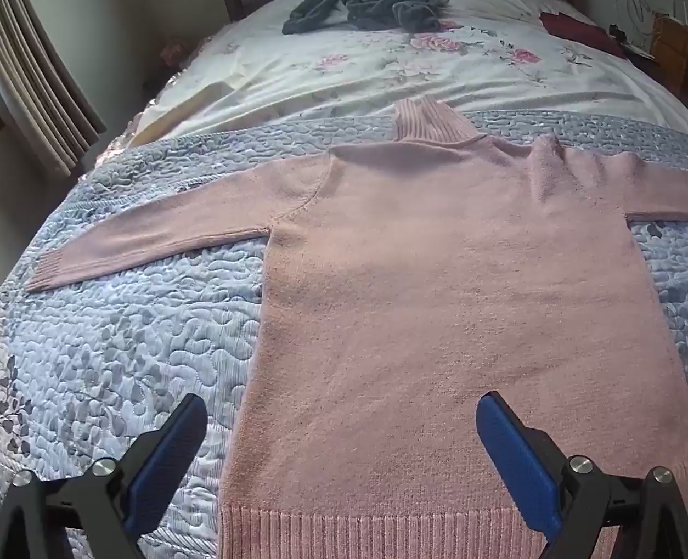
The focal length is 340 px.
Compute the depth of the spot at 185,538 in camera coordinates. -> Approximately 7.9 in.
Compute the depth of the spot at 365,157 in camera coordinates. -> Approximately 18.9 in.
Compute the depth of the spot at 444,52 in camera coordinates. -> Approximately 28.7 in.
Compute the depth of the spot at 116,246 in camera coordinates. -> Approximately 17.1 in.
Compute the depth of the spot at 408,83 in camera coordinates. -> Approximately 25.5 in.
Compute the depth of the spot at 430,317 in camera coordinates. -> Approximately 11.9 in.
